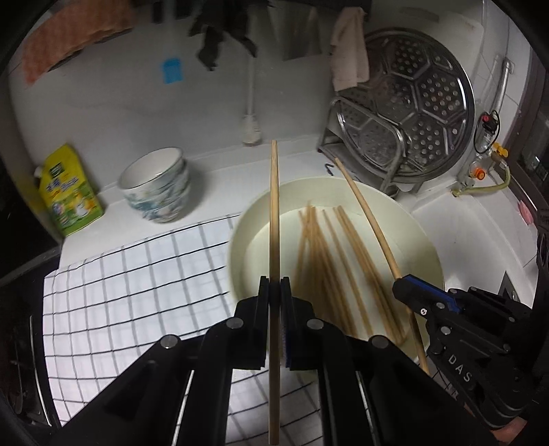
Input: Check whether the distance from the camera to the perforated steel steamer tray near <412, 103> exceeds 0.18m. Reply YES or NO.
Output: YES.
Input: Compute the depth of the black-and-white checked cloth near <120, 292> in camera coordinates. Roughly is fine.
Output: 0.25m.
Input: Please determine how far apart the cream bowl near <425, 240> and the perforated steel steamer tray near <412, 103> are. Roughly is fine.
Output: 0.24m.
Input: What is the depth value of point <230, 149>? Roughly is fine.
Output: 0.43m.
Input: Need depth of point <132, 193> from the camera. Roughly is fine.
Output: 0.25m.
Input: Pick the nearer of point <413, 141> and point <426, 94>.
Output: Point <426, 94>.
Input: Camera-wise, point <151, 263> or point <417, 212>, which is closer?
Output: Point <151, 263>.
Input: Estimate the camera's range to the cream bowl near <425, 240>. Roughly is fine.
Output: 0.26m.
